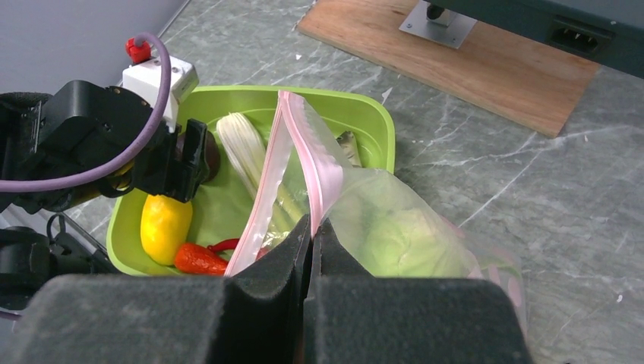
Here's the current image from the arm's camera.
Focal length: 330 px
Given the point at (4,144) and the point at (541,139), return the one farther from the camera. the point at (541,139)
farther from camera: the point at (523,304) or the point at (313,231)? the point at (523,304)
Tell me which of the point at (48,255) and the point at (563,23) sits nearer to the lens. the point at (563,23)
